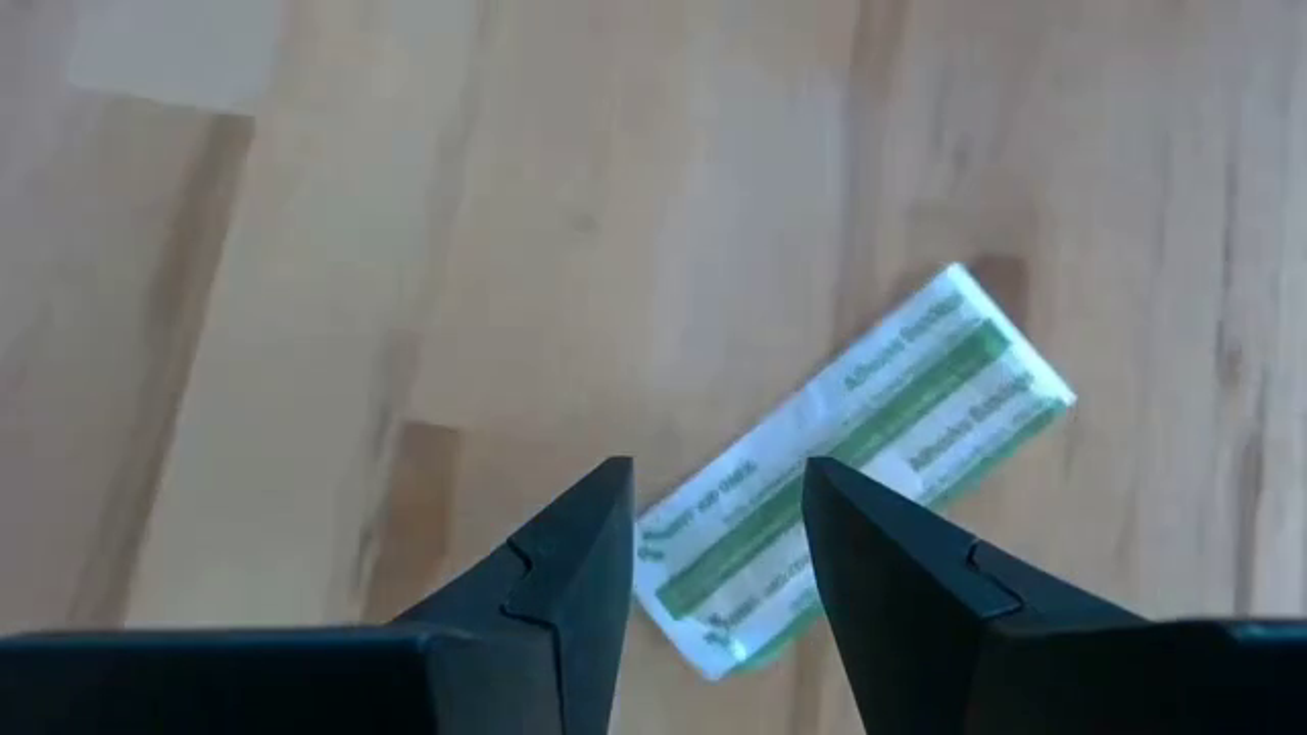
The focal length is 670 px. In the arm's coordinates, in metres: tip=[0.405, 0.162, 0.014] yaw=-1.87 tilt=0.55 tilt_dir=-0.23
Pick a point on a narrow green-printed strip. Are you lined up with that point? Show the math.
Narrow green-printed strip: at (683, 593)
Spot straight below the gripper: (726, 485)
Gap right in the picture ≈ -0.009 m
Gap up in the picture ≈ -0.019 m
Picture right, in the arm's axes = (cos(yaw), sin(yaw)) = (cos(-1.87), sin(-1.87)) = (-0.295, -0.956)
Picture up, in the arm's axes = (-sin(yaw), cos(yaw)) = (0.956, -0.295)
Move = gap right × picture right + gap up × picture up = -0.009 × (-0.295, -0.956) + (-0.019) × (0.956, -0.295) = (-0.016, 0.014) m
Goal = tip + move = (0.405, 0.162) + (-0.016, 0.014) = (0.389, 0.176) m
Distance to move = √((-0.016)² + 0.014²) = 0.021 m
Lined up (within 0.02 m)? 0.021 ≥ 0.02, so no
